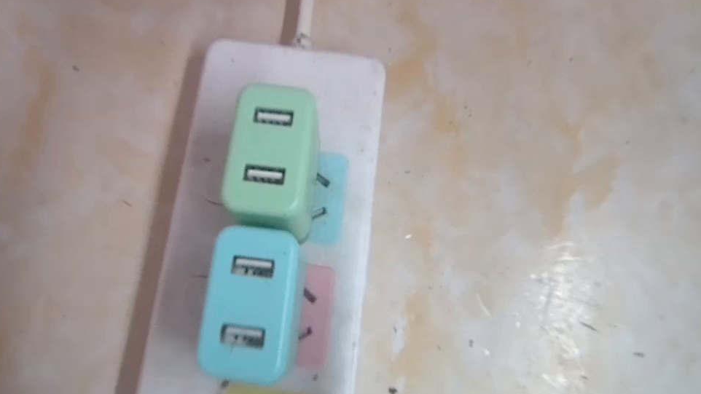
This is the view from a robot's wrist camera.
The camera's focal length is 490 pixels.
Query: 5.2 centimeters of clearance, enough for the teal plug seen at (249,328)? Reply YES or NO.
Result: YES
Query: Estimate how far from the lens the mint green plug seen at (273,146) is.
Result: It's about 15.3 centimeters away.
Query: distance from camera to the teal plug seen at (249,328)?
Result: 14.0 centimeters, roughly.
